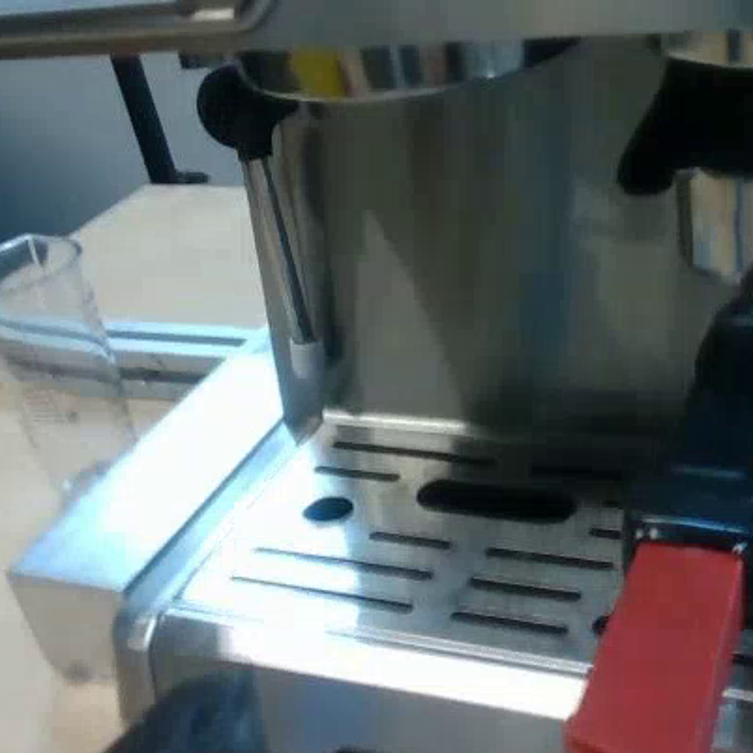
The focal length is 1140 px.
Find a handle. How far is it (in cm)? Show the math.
Location: (643, 725)
Endpoints: (595, 662), (721, 690)
Size in pixels = sqrt((721 - 595)**2 + (690 - 662)**2) = 129 px
True size ~ 2.1 cm
Distance from the camera = focal length * true size / size in pixels = 1140 * 2.1 / 129 = 18.6 cm
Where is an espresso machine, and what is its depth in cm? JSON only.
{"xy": [664, 354], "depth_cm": 38.5}
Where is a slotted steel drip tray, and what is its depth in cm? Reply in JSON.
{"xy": [433, 542], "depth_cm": 37.7}
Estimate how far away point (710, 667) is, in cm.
18.5
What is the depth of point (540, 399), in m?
0.41
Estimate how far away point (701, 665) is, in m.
0.18
